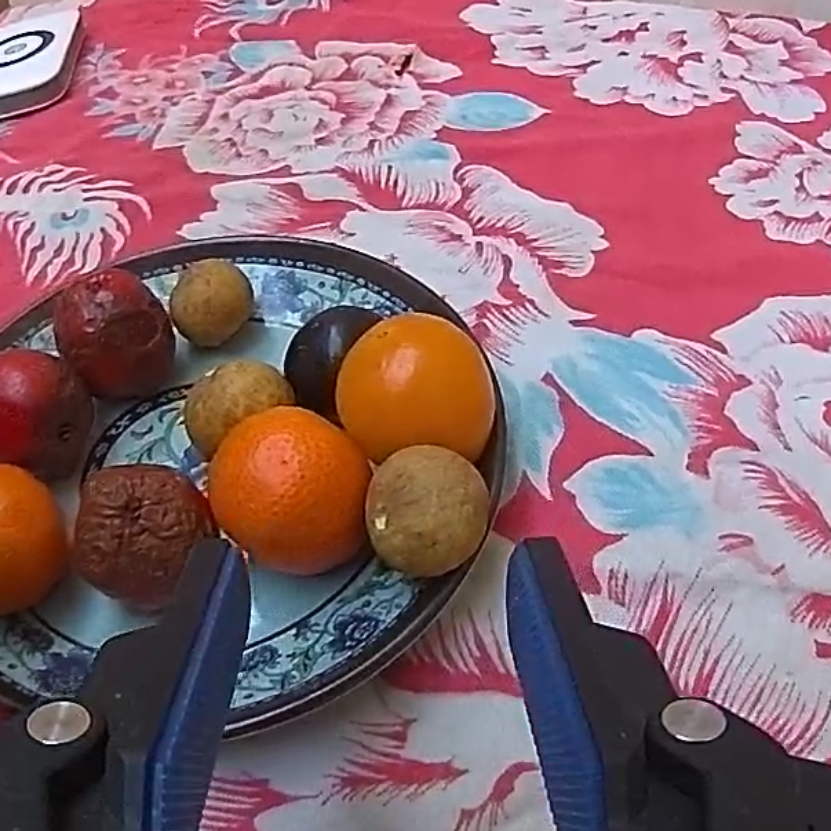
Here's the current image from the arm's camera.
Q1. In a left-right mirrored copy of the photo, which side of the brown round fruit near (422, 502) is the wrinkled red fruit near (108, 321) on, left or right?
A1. right

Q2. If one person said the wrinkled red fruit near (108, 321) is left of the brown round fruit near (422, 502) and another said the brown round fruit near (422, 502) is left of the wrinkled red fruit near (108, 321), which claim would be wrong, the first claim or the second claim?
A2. the second claim

